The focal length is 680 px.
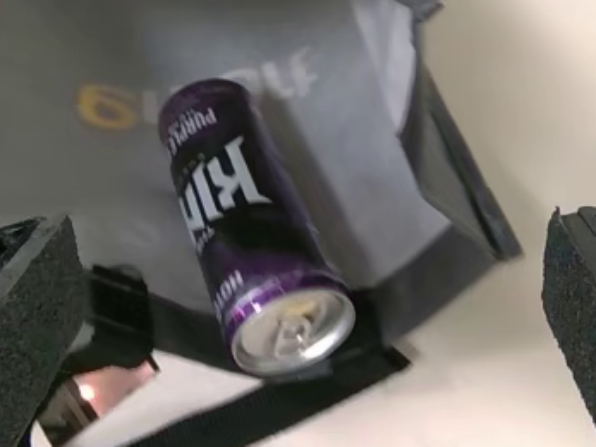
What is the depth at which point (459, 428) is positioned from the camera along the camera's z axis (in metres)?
0.304

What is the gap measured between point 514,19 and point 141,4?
25.0cm

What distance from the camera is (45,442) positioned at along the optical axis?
335 mm

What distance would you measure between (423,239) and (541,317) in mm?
79

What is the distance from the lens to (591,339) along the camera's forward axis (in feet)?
0.305

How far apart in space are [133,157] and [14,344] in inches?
11.87

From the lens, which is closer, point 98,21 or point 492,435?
point 492,435

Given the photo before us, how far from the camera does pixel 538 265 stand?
13.19 inches

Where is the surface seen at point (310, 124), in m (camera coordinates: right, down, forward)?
(0.008, -0.059, 0.398)

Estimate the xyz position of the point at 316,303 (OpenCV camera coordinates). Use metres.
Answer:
(0.008, 0.033, 0.284)

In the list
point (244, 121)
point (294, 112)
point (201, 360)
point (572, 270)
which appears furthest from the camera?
point (294, 112)

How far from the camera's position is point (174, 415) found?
33.0 centimetres

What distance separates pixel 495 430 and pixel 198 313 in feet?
0.466

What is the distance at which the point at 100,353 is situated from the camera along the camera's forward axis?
0.269 metres

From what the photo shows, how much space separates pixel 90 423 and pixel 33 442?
27mm

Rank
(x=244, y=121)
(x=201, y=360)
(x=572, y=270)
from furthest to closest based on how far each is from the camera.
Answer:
1. (x=244, y=121)
2. (x=201, y=360)
3. (x=572, y=270)

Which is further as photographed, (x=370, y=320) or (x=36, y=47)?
(x=36, y=47)

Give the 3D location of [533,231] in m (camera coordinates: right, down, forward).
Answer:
(0.123, 0.004, 0.345)

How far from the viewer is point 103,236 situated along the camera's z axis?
314mm

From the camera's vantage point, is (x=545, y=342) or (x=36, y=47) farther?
(x=36, y=47)

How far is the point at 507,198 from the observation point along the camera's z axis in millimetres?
357

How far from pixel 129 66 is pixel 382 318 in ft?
0.810

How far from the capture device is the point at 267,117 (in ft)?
1.344
